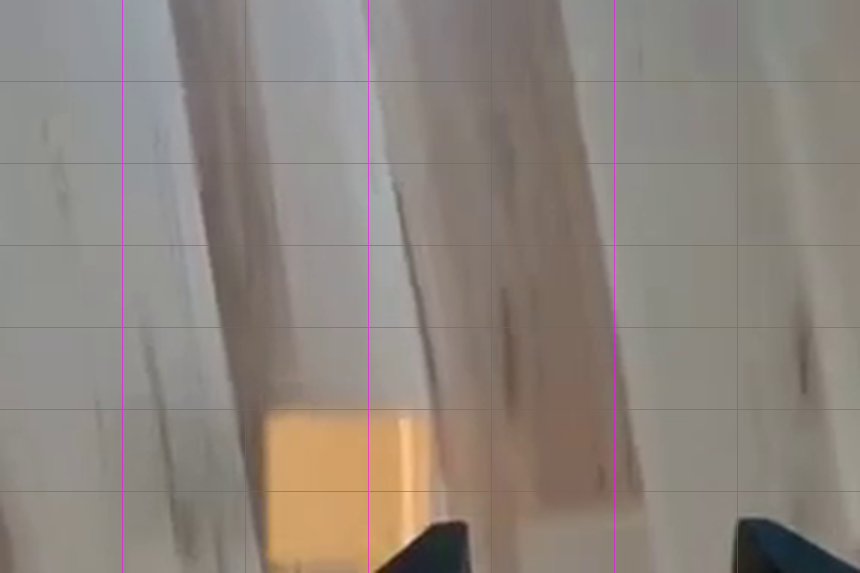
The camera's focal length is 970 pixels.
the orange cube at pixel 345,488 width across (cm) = 3.2
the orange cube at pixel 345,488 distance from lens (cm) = 18.7
